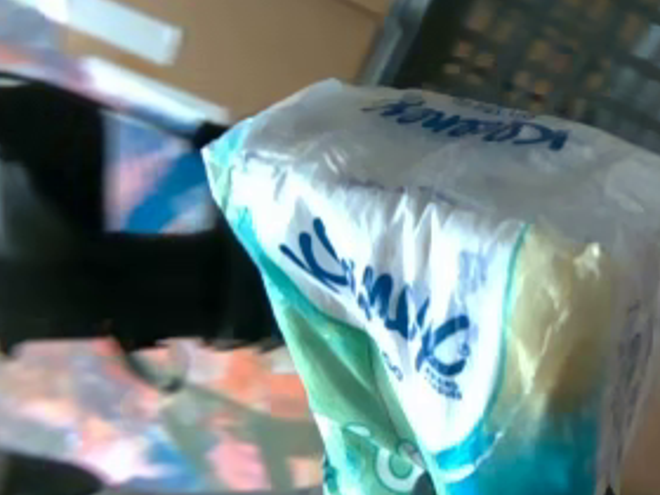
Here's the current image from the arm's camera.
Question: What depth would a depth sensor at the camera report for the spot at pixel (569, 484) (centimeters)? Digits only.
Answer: 6.9

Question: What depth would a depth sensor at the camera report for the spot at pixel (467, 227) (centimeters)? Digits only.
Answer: 7.3

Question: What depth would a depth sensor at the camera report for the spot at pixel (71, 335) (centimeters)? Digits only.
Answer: 40.2

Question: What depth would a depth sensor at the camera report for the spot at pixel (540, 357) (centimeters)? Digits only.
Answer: 6.7

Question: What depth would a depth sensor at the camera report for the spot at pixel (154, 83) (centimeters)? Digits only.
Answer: 99.3

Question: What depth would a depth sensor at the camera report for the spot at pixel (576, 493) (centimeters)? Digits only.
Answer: 6.9

